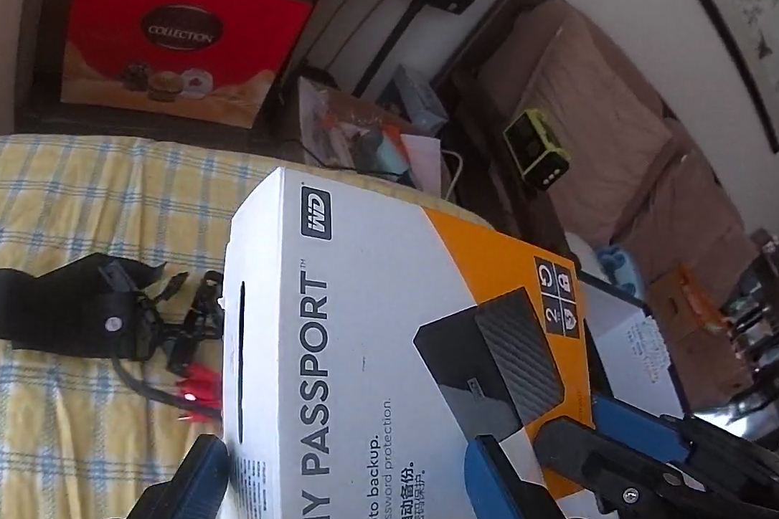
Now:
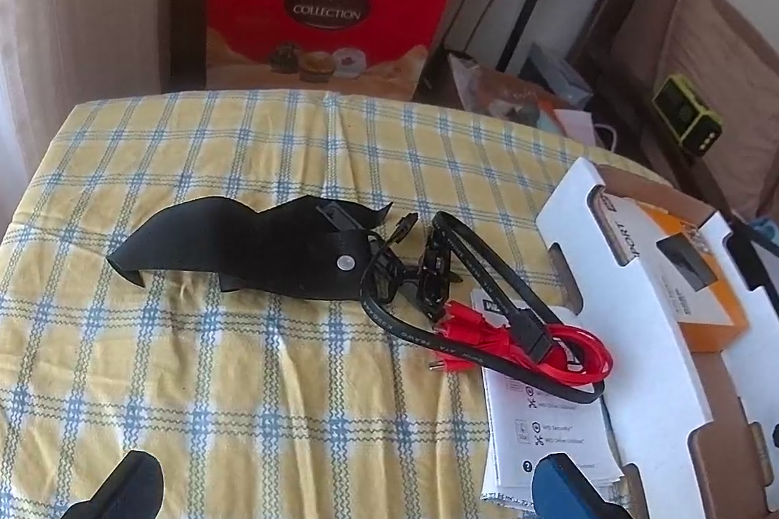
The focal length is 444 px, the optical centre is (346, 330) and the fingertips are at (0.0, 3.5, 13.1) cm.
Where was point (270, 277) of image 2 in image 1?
[49, 338]
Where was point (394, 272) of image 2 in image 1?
[154, 331]
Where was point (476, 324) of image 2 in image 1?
[211, 382]
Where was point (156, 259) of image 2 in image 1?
out of view
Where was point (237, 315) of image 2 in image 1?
[26, 369]
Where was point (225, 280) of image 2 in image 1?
[13, 342]
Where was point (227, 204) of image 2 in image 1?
[13, 278]
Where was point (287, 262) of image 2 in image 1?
[65, 323]
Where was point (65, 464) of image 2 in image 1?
out of view
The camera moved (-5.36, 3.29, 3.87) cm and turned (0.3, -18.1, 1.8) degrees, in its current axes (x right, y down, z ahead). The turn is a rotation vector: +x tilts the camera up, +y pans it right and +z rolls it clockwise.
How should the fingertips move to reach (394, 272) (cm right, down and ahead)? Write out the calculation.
Match in image 1: (154, 331)
Lens distortion: too large to triangulate
Depth by eye ≈ 21.8 cm
Right of the camera = (x - centre x) · depth / focal length = (394 - 346) · 21.8 / 444 = 2.4 cm
Down from the camera = (y - centre y) · depth / focal length = (272 - 330) · 21.8 / 444 = -2.8 cm
Offset = (right, down, depth) - fingertips = (2.4, -2.8, 21.8) - (0.0, 3.5, 13.1) = (2.4, -6.3, 8.7) cm
Is that point where the fingertips would close? no
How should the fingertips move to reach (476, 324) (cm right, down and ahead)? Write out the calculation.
Match in image 1: (211, 382)
Lens distortion: too large to triangulate
Depth by eye ≈ 18.7 cm
Right of the camera ≈ 5.7 cm
Down from the camera ≈ -0.3 cm
Offset = (right, down, depth) - fingertips = (5.7, -0.3, 18.7) - (0.0, 3.5, 13.1) = (5.7, -3.8, 5.6) cm
Is that point where the fingertips would close? no
